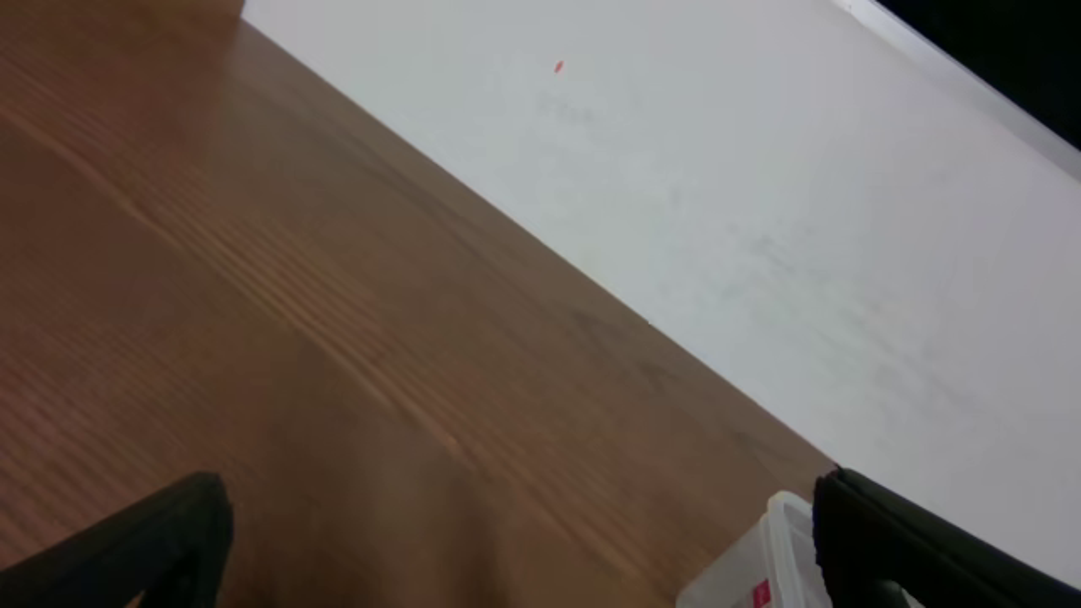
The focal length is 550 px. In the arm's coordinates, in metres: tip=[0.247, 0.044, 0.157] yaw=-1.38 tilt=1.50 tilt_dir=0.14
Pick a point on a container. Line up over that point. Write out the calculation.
Container: at (764, 575)
Going straight down, the gripper lands: below the image
Gap right in the image ~ 0.183 m
Gap up in the image ~ 0.094 m
Image right, in the arm's axes = (cos(yaw), sin(yaw)) = (cos(-1.38), sin(-1.38)) = (0.190, -0.982)
Image up, in the arm's axes = (-sin(yaw), cos(yaw)) = (0.982, 0.190)
Move = gap right * image right + gap up * image up = 0.183 * (0.190, -0.982) + 0.094 * (0.982, 0.190) = (0.127, -0.162) m
Target = tip + move = (0.247, 0.044) + (0.127, -0.162) = (0.374, -0.118) m
Distance to move = sqrt(0.127**2 + (-0.162)**2) = 0.206 m
Lined up before moving (within 0.02 m)? 0.206 >= 0.02, so no
